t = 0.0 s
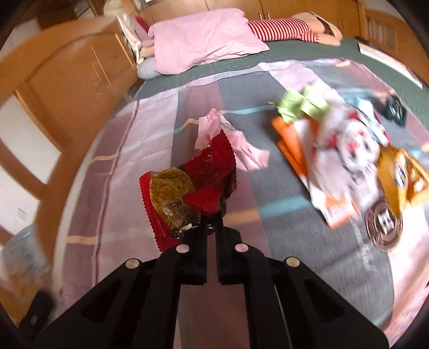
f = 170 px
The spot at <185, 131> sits 0.311m from the camera.
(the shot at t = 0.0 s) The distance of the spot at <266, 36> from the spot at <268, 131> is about 0.752m.
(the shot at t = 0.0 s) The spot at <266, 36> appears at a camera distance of 0.600m.
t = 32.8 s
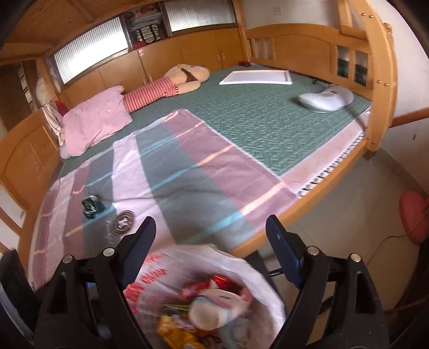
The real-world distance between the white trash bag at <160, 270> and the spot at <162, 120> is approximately 0.678m.
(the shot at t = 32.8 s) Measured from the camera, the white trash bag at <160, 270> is 0.256m away.
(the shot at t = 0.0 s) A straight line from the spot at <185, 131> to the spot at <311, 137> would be 0.228m long.
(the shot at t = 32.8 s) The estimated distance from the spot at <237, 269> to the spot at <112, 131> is 0.957m.
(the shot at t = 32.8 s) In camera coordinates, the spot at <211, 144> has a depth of 0.531m.
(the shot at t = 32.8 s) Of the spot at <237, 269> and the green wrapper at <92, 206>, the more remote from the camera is the green wrapper at <92, 206>.
